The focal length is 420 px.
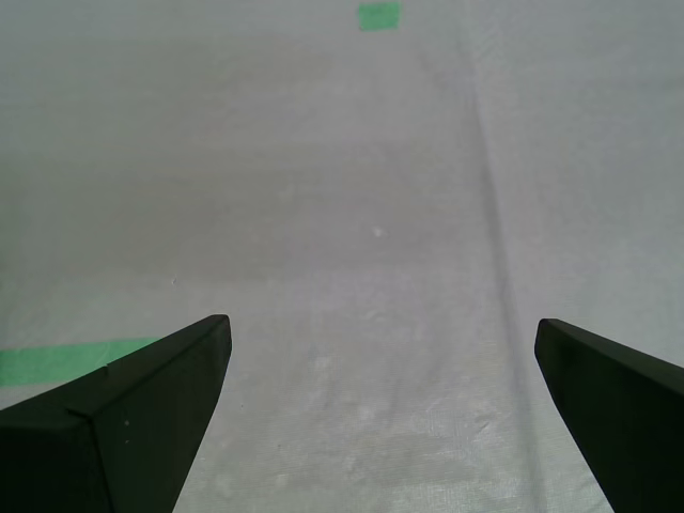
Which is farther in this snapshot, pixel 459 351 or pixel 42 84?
pixel 42 84

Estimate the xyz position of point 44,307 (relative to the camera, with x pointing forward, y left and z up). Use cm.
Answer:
(22.5, 16.8, -2.7)

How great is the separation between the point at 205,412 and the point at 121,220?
18.7 cm

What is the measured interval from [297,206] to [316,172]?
0.082 feet

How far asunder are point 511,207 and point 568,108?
86 millimetres

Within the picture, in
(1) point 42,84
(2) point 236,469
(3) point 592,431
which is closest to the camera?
(3) point 592,431

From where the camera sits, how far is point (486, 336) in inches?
9.36

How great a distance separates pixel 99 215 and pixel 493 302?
0.772 feet

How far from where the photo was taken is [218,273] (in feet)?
0.773

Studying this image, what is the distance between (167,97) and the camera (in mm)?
258

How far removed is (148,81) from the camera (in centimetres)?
26.0

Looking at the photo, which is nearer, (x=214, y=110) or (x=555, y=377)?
(x=555, y=377)

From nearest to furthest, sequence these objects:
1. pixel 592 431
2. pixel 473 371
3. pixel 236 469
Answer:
pixel 592 431 → pixel 236 469 → pixel 473 371

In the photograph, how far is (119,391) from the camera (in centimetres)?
6.4

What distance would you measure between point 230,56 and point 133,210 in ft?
0.386

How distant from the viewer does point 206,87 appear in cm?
26.1

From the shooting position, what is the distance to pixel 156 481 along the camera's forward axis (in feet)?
0.240

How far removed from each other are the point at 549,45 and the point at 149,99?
27.1 cm

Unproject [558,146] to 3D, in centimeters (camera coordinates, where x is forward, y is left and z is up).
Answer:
(26.9, -13.7, 7.3)

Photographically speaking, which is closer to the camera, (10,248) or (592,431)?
(592,431)

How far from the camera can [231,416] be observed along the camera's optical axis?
219mm

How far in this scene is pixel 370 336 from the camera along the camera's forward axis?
0.233 metres

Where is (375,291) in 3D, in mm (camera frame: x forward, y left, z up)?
(239, -15, -19)
